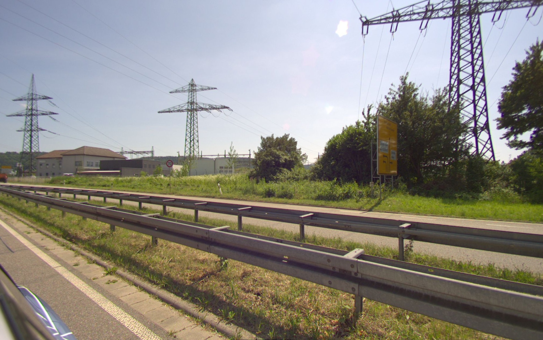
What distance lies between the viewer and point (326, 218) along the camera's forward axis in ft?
37.4

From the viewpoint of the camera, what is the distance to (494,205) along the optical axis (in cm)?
1440

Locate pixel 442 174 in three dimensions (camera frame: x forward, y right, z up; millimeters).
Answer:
(23559, 14647, -410)

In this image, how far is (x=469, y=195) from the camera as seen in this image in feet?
56.6

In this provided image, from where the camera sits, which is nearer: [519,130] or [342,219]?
[342,219]

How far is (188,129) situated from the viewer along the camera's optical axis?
66097 mm

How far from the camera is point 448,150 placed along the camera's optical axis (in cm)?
2132

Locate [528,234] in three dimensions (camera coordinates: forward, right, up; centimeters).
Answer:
(843, 781, -189)

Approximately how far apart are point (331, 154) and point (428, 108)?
929cm

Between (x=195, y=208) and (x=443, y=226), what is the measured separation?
8.18 metres

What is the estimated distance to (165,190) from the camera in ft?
100.0

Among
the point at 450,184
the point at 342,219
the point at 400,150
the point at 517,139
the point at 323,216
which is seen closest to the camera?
the point at 342,219

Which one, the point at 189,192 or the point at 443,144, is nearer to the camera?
the point at 443,144

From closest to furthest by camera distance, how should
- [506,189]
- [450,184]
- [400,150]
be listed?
[506,189]
[450,184]
[400,150]

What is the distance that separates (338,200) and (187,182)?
73.9 feet

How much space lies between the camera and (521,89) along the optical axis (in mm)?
21197

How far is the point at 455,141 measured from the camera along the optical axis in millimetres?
20167

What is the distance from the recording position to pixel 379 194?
60.7ft

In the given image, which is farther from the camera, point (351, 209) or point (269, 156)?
point (269, 156)

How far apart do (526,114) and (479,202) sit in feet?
41.7

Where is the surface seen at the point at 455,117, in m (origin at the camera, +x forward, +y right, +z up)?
(20.84, 13.93, 3.73)

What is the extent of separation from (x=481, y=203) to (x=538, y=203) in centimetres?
321

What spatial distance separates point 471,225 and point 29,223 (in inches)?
572
